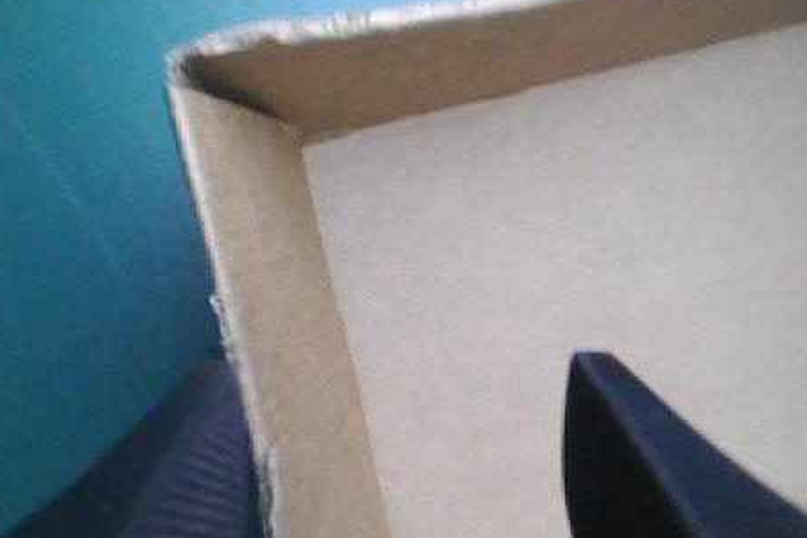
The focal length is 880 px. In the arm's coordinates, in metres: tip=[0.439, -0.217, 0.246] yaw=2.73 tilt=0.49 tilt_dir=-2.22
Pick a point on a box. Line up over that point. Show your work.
Box: at (685, 165)
Going straight down, the gripper lands at: (346, 349)
Offset right in the image ≈ 0.116 m
Offset up in the image ≈ 0.055 m
Image right, in the arm's axes = (cos(yaw), sin(yaw)) = (cos(2.73), sin(2.73)) = (-0.916, 0.400)
Image up, in the arm's axes = (-sin(yaw), cos(yaw)) = (-0.400, -0.916)
Move = offset right * image right + offset up * image up = 0.116 * (-0.916, 0.400) + 0.055 * (-0.400, -0.916) = (-0.128, -0.004) m
New position = tip + move = (0.439, -0.217) + (-0.128, -0.004) = (0.311, -0.221) m
Distance to move = sqrt((-0.128)^2 + (-0.004)^2) = 0.128 m
Lined up before moving (within 0.02 m)? 0.128 >= 0.02, so no
